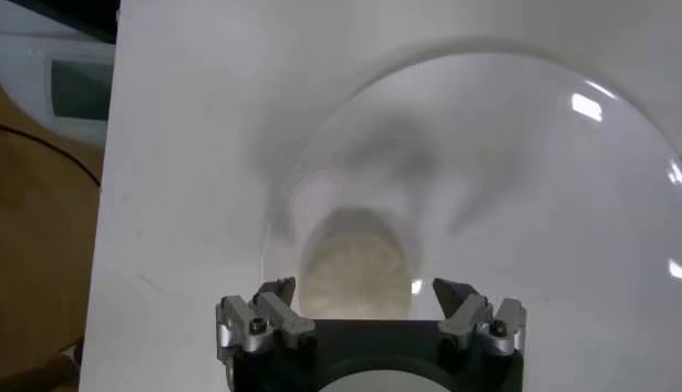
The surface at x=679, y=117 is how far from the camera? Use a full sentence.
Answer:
The range from the camera to the surface at x=679, y=117 is 27.3 centimetres.
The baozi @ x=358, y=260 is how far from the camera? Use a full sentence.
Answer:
The range from the camera to the baozi @ x=358, y=260 is 27.1 centimetres.
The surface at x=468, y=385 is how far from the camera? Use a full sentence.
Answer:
The range from the camera to the surface at x=468, y=385 is 12.8 centimetres.
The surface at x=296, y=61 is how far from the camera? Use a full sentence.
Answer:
The range from the camera to the surface at x=296, y=61 is 28.2 centimetres.
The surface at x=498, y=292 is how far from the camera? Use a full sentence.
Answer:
The range from the camera to the surface at x=498, y=292 is 27.2 centimetres.
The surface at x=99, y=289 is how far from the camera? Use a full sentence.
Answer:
The range from the camera to the surface at x=99, y=289 is 28.3 centimetres.
